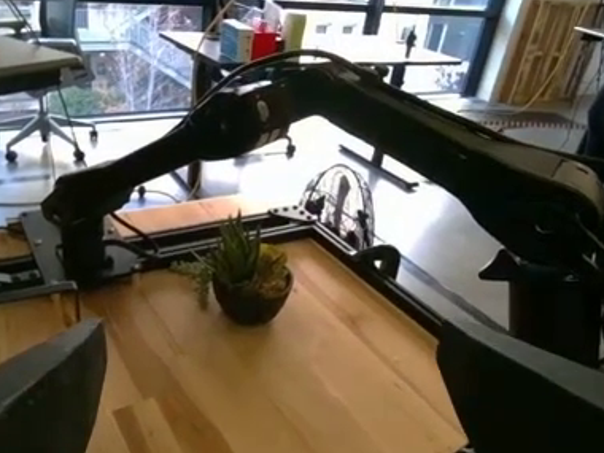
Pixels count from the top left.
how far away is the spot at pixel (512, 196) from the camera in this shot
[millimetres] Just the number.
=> 364
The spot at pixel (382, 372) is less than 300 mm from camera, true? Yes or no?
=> no
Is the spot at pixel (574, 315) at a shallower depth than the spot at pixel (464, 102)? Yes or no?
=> yes
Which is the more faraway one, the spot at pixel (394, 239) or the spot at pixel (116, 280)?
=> spot at pixel (394, 239)
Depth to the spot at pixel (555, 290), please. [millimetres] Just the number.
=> 367
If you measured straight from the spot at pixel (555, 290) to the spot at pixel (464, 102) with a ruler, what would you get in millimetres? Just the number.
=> 5396
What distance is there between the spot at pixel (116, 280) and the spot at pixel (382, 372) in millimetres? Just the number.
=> 362
